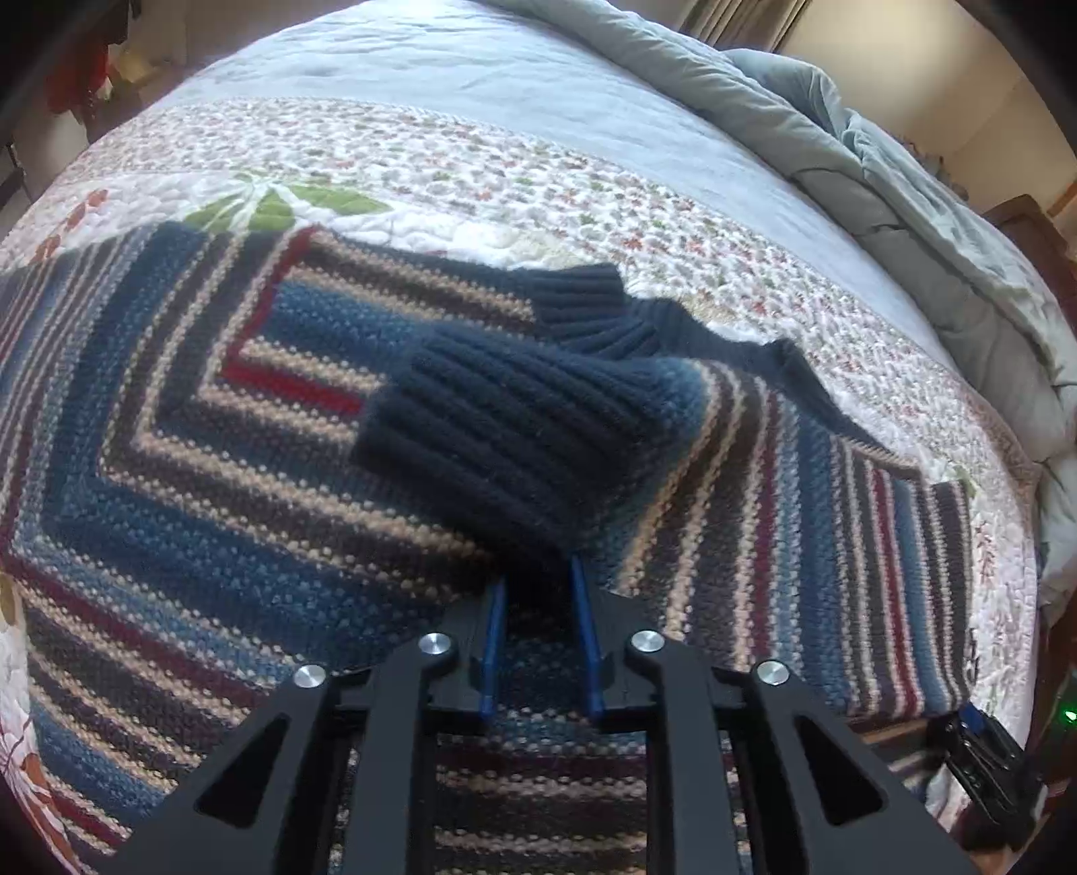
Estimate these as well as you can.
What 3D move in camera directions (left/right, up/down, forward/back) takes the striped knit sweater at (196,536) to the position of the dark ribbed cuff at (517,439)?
10.3 centimeters to the right, 3.0 centimeters up and 1.6 centimeters forward.
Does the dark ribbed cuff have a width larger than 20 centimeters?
No.
